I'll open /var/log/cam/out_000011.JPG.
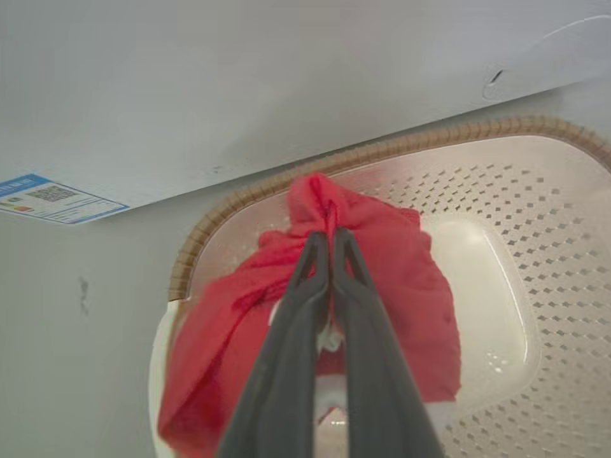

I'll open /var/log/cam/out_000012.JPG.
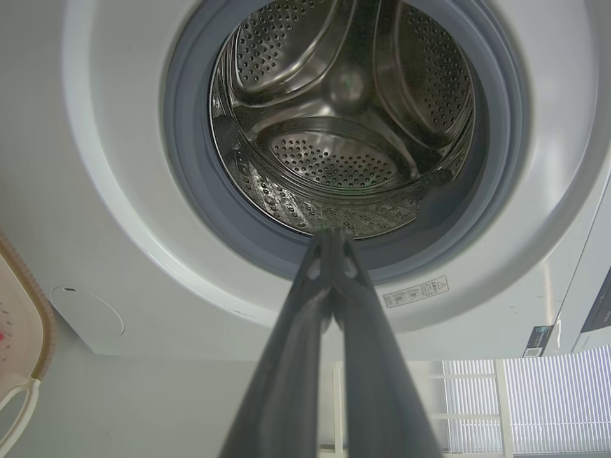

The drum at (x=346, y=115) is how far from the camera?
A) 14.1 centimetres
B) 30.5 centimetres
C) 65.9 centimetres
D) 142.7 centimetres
C
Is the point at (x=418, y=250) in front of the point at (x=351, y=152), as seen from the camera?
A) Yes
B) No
A
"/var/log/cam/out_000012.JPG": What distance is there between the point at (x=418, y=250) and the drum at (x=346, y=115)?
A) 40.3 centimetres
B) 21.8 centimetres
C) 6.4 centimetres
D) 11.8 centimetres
A
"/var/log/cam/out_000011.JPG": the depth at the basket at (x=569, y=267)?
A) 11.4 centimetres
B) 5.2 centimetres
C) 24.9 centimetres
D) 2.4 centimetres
C
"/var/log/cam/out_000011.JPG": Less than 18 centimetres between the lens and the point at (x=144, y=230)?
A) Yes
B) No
B
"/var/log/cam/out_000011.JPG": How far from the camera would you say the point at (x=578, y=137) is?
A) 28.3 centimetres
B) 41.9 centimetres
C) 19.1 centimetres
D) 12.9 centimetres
C
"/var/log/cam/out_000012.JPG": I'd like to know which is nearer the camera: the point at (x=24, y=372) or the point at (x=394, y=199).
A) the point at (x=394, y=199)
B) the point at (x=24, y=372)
B
